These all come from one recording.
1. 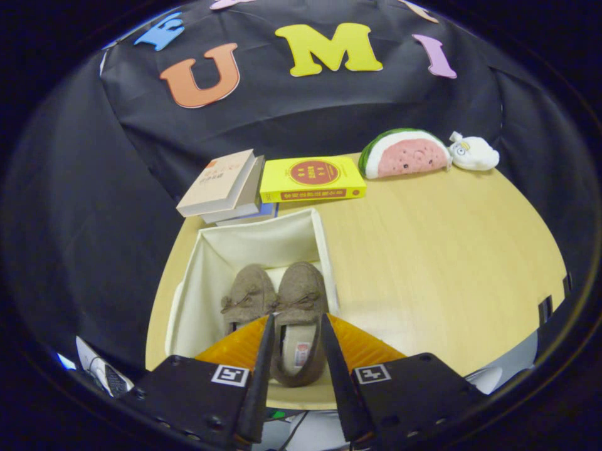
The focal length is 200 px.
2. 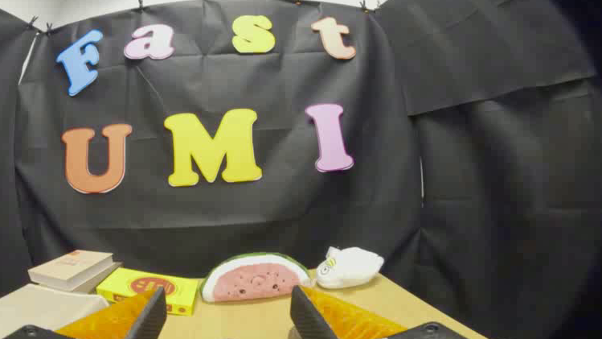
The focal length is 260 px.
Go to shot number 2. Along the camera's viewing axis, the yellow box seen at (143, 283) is 56.1 cm out.
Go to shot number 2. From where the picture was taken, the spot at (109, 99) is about 84.7 cm away.
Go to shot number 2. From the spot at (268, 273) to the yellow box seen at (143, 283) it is 35.8 cm.
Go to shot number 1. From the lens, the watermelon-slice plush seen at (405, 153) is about 47.2 cm away.
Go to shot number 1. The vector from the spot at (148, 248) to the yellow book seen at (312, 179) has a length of 83.6 cm.
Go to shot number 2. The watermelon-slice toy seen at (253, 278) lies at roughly 61.3 cm from the camera.
